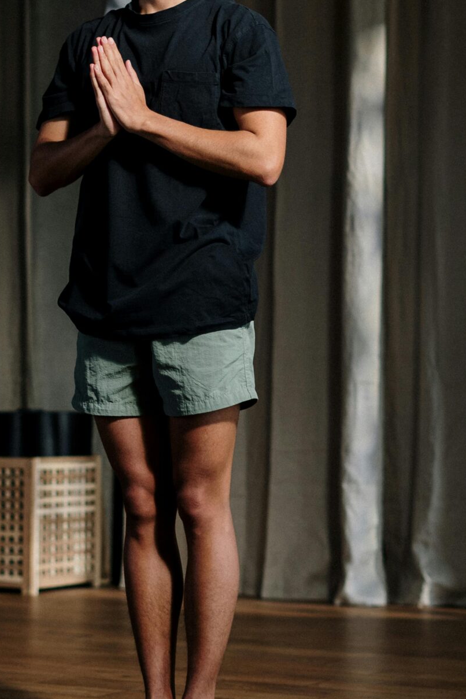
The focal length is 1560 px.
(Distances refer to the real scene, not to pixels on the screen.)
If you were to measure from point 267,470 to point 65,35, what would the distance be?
1575 mm

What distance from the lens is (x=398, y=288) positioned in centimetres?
436

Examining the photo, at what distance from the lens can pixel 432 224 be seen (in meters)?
4.28

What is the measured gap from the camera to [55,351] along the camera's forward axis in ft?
16.1

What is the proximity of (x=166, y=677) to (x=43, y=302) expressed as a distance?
276 cm

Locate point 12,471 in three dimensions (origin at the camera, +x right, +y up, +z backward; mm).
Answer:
(-645, -355, -4572)

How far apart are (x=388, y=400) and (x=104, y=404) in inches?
87.4

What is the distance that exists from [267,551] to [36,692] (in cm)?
170

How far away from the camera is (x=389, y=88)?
4.36 m

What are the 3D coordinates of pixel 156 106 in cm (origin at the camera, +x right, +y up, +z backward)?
(-11, 35, -220)

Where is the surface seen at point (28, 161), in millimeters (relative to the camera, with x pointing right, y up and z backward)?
(-665, 608, -4999)

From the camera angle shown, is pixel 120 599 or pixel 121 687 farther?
pixel 120 599

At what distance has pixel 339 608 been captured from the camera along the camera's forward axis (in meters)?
4.27

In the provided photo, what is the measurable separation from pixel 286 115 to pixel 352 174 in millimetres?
2106

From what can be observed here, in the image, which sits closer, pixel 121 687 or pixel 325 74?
pixel 121 687

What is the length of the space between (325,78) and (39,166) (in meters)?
2.27

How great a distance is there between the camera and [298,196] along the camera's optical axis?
447 centimetres

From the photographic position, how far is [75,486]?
4.72m

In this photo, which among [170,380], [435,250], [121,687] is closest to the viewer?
[170,380]

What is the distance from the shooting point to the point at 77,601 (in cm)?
435

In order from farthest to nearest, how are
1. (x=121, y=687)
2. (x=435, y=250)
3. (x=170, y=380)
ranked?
(x=435, y=250)
(x=121, y=687)
(x=170, y=380)

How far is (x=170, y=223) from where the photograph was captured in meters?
2.16

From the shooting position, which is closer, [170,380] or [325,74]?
[170,380]
